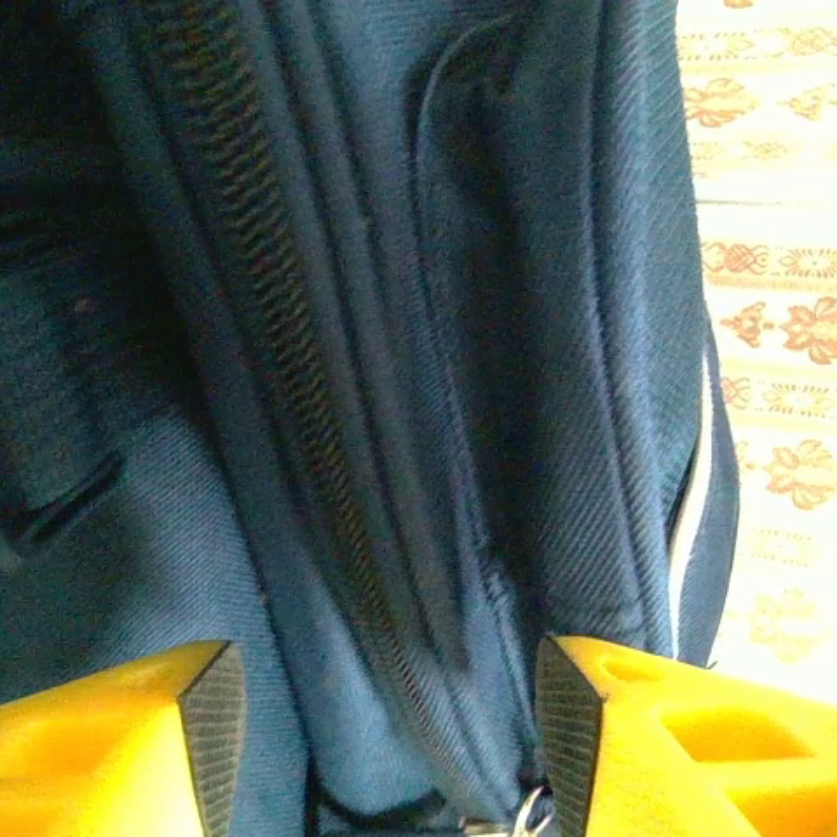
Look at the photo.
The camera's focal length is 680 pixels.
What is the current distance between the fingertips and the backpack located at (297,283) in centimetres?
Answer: 5.4 cm
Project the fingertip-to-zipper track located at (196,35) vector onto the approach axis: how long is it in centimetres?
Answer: 1.0 cm
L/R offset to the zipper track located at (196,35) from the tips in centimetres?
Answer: left 2.1 cm
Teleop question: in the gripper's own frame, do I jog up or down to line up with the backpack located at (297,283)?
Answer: up
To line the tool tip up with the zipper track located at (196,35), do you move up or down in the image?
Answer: up
